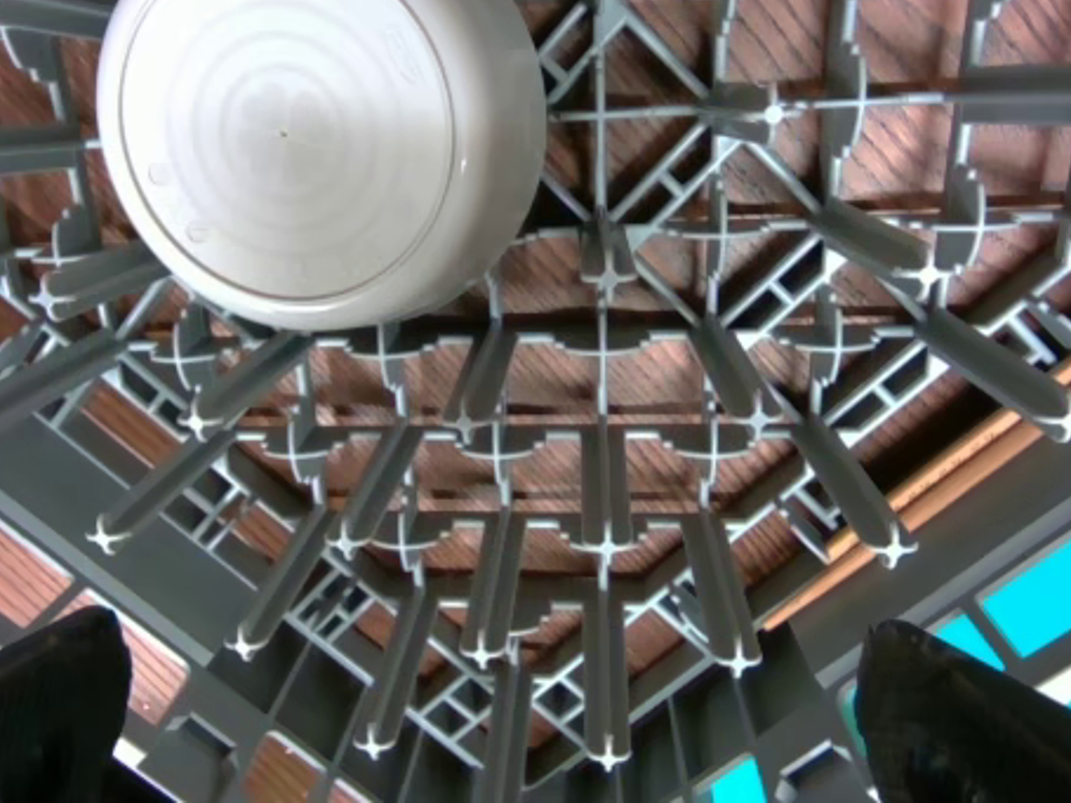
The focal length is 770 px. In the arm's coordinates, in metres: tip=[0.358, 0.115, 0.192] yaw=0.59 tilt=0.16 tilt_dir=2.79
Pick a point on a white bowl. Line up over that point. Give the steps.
White bowl: at (323, 100)
Where the gripper would land: (545, 305)
Error right in the image ≈ -0.050 m
Error up in the image ≈ 0.067 m
Image right, in the arm's axes = (cos(yaw), sin(yaw)) = (cos(0.59), sin(0.59)) = (0.831, 0.556)
Image up, in the arm's axes = (-sin(yaw), cos(yaw)) = (-0.556, 0.831)
Move = error right * image right + error up * image up = -0.050 * (0.831, 0.556) + 0.067 * (-0.556, 0.831) = (-0.079, 0.028) m
New position = tip + move = (0.358, 0.115) + (-0.079, 0.028) = (0.279, 0.143) m
Distance to move = sqrt((-0.079)^2 + 0.028^2) = 0.084 m
Lined up before the move (within 0.02 m)? 0.084 >= 0.02, so no
